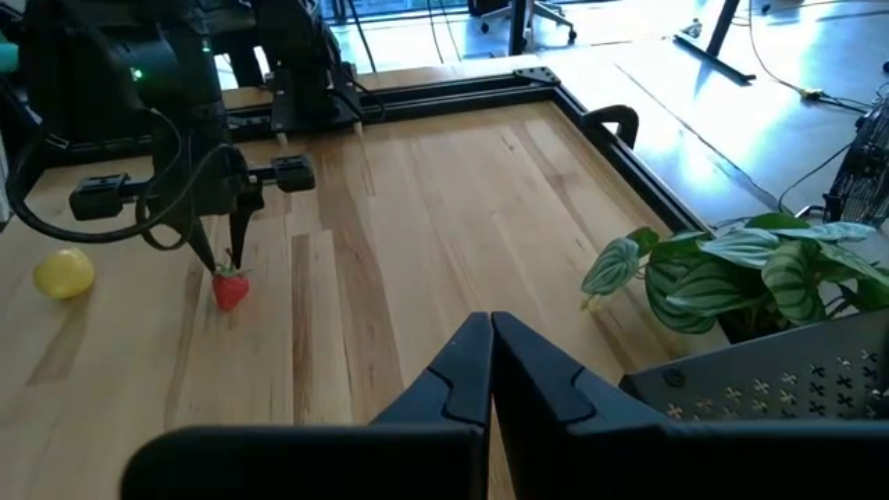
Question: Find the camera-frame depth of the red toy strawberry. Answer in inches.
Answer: 16 inches

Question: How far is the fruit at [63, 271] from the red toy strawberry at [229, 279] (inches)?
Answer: 6 inches

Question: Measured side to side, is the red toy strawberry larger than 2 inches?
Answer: No

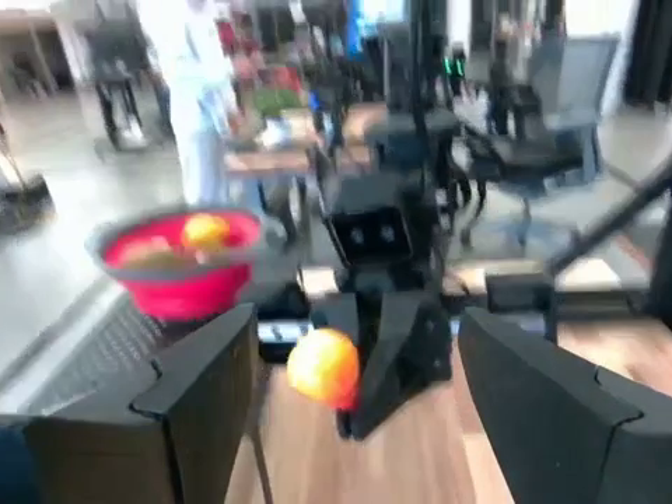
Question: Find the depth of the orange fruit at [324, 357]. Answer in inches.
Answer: 7 inches

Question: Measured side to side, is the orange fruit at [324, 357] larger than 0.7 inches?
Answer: Yes

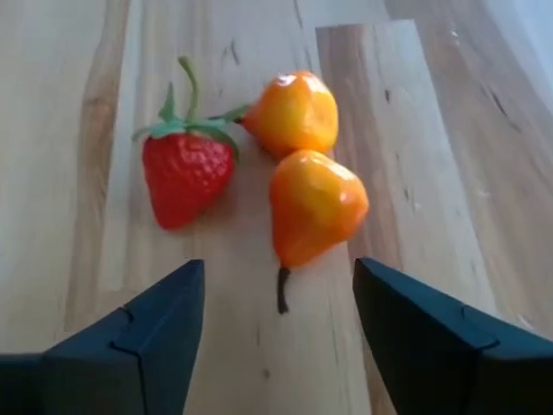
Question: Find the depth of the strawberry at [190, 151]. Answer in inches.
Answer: 5 inches

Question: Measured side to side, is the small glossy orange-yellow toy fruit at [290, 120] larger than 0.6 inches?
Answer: Yes

